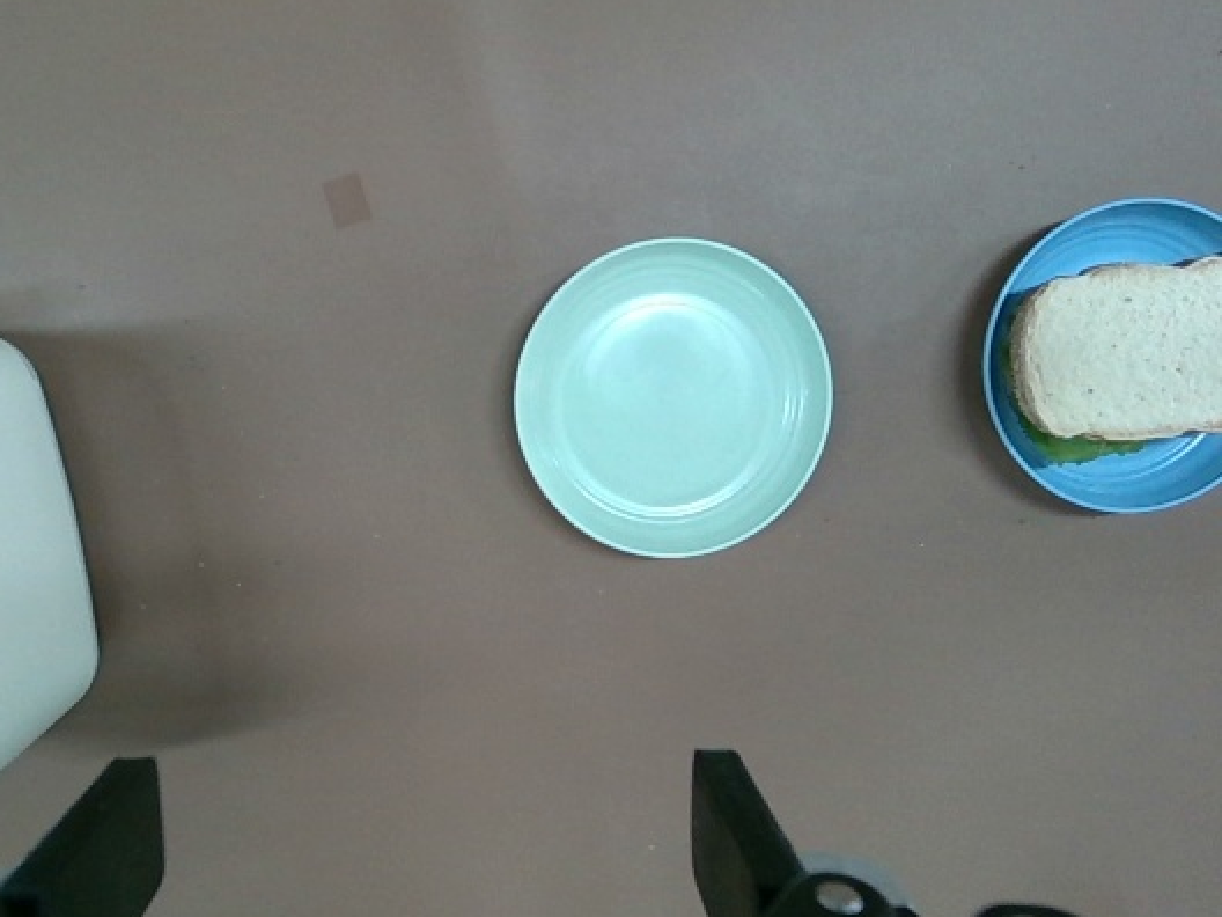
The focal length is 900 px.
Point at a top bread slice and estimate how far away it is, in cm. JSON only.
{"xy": [1116, 343], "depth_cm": 52.6}
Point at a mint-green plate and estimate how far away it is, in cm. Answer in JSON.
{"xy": [674, 367], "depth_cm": 57.5}
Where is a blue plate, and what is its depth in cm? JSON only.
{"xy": [1162, 232], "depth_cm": 57.1}
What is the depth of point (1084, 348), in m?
0.53
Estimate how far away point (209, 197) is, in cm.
56.4
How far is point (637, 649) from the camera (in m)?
0.60
